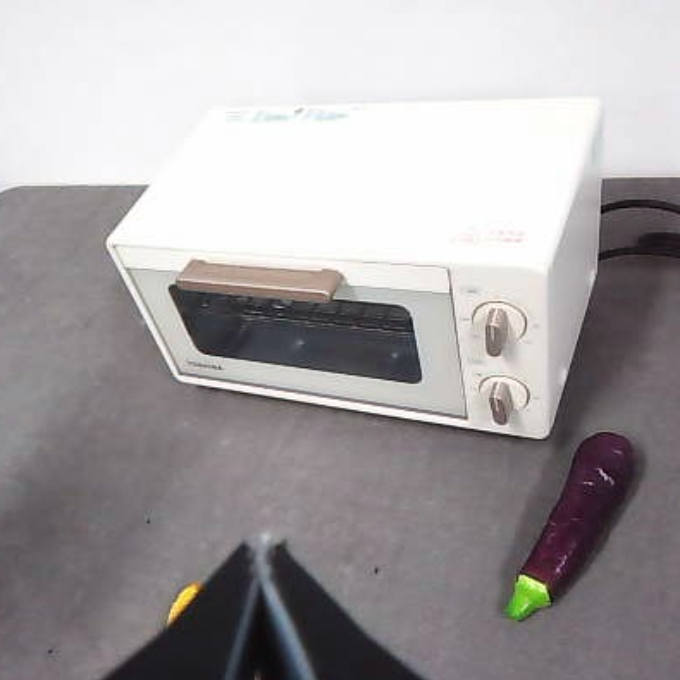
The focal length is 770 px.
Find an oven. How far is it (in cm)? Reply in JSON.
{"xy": [376, 259], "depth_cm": 54.8}
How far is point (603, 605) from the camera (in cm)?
55.0
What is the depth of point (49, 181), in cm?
116.4
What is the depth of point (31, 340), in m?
0.922
